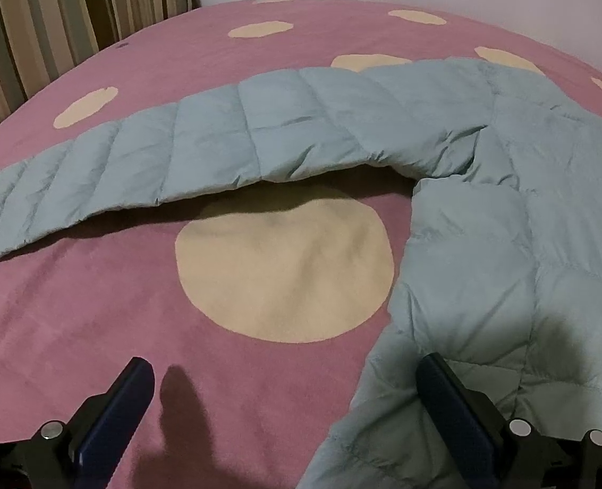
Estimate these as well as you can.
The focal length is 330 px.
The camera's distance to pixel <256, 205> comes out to 171 mm.
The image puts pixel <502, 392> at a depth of 83 mm.
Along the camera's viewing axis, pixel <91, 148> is 213 mm out.
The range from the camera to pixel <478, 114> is 187 mm.
